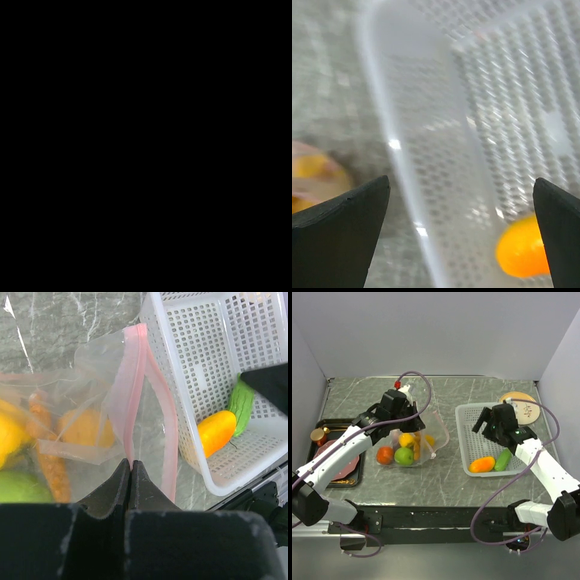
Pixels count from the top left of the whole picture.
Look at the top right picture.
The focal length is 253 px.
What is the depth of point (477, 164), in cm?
30.4
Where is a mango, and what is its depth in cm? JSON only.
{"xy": [521, 247], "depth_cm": 24.7}
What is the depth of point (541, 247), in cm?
23.8
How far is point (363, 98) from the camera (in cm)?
37.8
